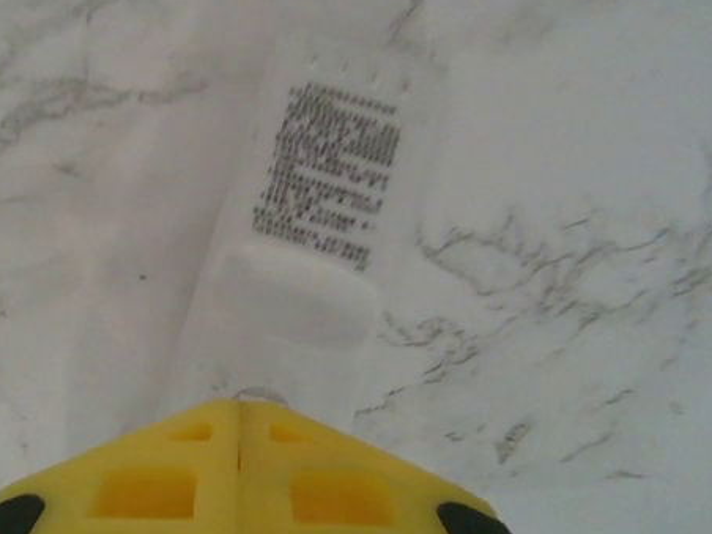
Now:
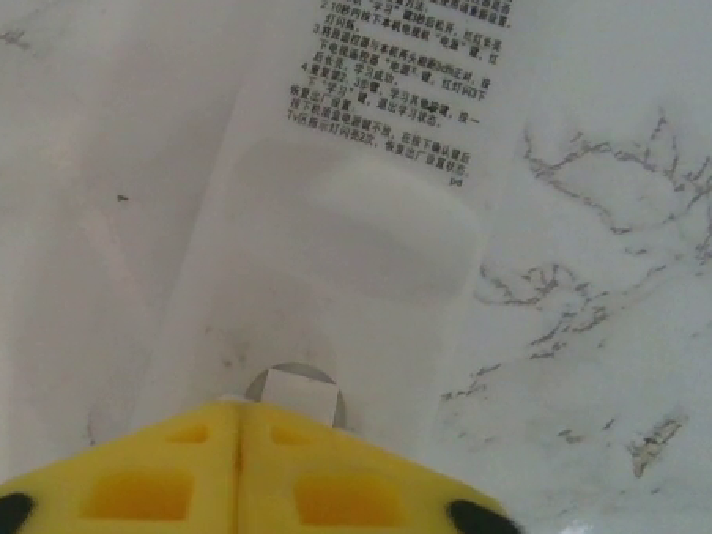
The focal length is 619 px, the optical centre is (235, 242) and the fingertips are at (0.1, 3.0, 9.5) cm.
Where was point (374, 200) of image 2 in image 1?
[308, 280]
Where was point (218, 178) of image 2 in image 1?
[207, 267]
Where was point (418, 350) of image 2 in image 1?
[338, 377]
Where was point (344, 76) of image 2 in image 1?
[287, 201]
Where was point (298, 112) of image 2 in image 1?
[258, 225]
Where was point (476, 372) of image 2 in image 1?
[387, 393]
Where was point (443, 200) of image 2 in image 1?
[353, 280]
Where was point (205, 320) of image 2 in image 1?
[200, 359]
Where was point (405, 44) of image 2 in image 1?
[326, 179]
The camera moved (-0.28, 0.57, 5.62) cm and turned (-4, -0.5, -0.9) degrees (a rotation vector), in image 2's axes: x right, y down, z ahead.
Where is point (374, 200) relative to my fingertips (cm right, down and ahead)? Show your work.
Match in image 1: (308, 280)
Lens distortion: small
Without the rotation = (308, 280) rotated by (4, 0.5, 0.9) degrees = (313, 238)
Parallax in x = 313 - 374 = -61 px
Pixels from centre = 313 - 235 = 78 px
Depth = (focal length * move right - pixels from centre * move ahead) / parallax = (619 * (-0.28) - 78 * 5.62) / (-61) = (-173.32 - 438.36) / (-61) = -611.68 / (-61) = 10.0 cm
Right of the camera = (x - centre x) * depth / focal length = (374 - 235) * 10.0 / 619 = 2.2 cm
Down from the camera = (y - centre y) * depth / focal length = (200 - 242) * 10.0 / 619 = -0.7 cm
Offset = (right, down, depth) - fingertips = (2.2, -0.7, 10.0) - (0.1, 3.0, 9.5) = (2.1, -3.7, 0.5) cm
Is that point where the fingertips would close? no
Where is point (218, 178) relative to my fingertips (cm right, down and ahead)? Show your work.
Match in image 1: (207, 267)
Lens distortion: small
Without the rotation = (207, 267) rotated by (4, 0.5, 0.9) degrees = (212, 223)
Parallax in y = 223 - 178 = 45 px
Pixels from centre = 223 - 242 = -19 px
Depth = (focal length * move down - pixels from centre * move ahead) / parallax = (619 * 0.57 - (-19) * 5.62) / 45 = (352.83 - (-106.78)) / 45 = 459.61 / 45 = 10.2 cm
Right of the camera = (x - centre x) * depth / focal length = (218 - 235) * 10.2 / 619 = -0.3 cm
Down from the camera = (y - centre y) * depth / focal length = (178 - 242) * 10.2 / 619 = -1.1 cm
Offset = (right, down, depth) - fingertips = (-0.3, -1.1, 10.2) - (0.1, 3.0, 9.5) = (-0.4, -4.1, 0.7) cm
Is that point where the fingertips would close? no
